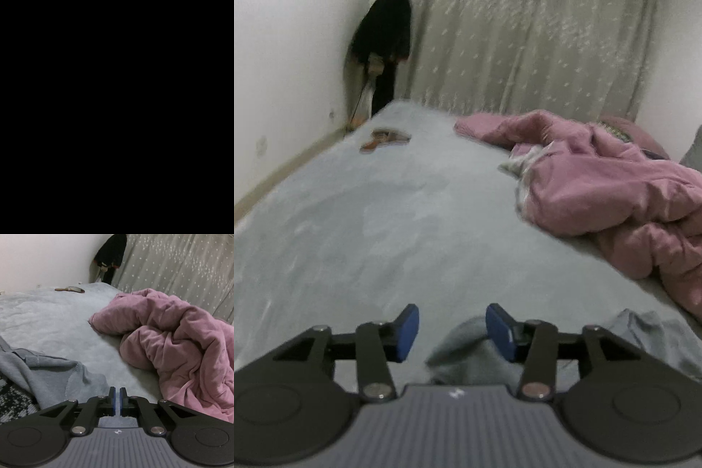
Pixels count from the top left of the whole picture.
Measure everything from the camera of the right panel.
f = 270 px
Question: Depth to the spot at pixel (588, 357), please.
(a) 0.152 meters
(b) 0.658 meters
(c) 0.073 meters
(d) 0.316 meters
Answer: (c)

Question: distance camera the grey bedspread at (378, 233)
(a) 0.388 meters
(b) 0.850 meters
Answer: (a)

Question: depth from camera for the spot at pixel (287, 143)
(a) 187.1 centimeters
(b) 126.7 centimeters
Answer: (b)

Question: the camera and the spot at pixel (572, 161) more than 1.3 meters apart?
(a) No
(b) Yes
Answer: (a)

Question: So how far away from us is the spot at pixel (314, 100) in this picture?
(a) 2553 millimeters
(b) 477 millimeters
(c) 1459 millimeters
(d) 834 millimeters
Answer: (c)

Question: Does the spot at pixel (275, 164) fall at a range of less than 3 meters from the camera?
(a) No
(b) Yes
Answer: (b)

